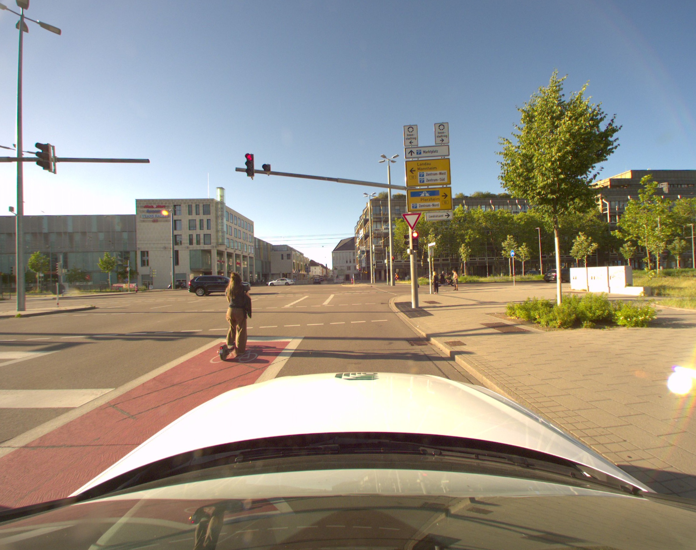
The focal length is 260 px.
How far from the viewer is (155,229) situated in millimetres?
60557

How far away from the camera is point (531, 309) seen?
6.95 m

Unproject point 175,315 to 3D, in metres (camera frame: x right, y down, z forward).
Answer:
(-7.13, 1.67, 10.45)

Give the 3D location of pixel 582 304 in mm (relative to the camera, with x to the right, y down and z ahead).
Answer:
(5665, 767, 6429)

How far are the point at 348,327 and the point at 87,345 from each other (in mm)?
6111

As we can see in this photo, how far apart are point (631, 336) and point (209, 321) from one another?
11.0 m

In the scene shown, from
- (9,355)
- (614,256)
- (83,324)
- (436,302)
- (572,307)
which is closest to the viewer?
(9,355)

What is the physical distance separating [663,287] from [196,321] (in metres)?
22.1

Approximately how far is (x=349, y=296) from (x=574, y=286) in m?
14.2

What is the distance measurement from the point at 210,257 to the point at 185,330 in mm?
66413

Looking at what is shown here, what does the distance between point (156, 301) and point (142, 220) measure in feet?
189

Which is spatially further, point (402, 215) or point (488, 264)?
point (488, 264)

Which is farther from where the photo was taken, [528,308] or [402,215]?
[402,215]

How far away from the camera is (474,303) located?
38.0 feet

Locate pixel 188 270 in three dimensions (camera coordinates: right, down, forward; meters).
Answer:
(-38.64, -0.73, 61.04)

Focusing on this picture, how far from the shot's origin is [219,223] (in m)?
62.3

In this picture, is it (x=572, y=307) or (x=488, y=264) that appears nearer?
(x=572, y=307)

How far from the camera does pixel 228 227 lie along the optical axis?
227 feet

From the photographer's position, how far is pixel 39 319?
9952 millimetres

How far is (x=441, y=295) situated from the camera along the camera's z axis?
651 inches

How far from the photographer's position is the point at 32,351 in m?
5.46

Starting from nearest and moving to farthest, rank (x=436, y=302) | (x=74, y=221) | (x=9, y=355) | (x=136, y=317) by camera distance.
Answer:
1. (x=9, y=355)
2. (x=136, y=317)
3. (x=436, y=302)
4. (x=74, y=221)

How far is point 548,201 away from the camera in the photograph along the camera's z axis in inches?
286
